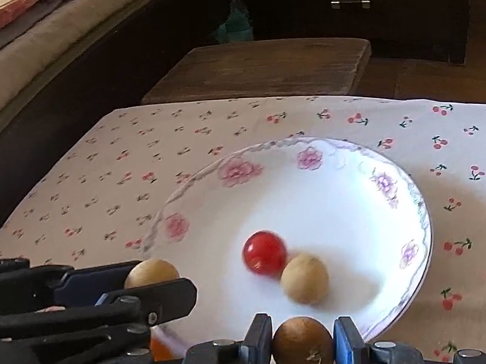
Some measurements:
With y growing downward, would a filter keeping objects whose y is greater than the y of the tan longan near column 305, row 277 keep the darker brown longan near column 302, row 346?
yes
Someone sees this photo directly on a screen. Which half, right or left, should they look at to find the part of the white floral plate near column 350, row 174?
right
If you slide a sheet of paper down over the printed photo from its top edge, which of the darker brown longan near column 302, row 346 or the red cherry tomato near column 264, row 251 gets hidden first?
the red cherry tomato
